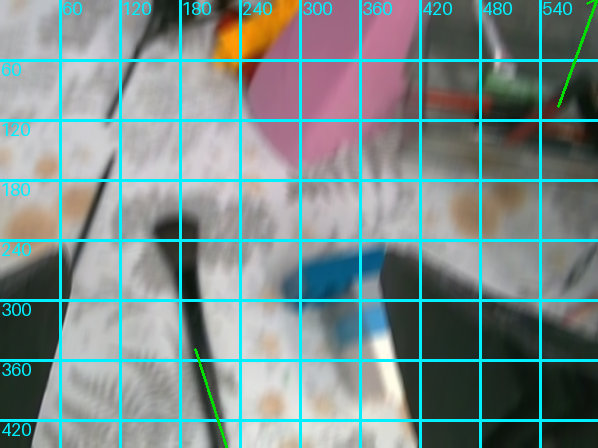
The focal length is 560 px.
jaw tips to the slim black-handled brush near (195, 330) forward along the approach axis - 0.103 m.
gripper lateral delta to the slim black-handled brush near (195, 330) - Left 0.024 m.
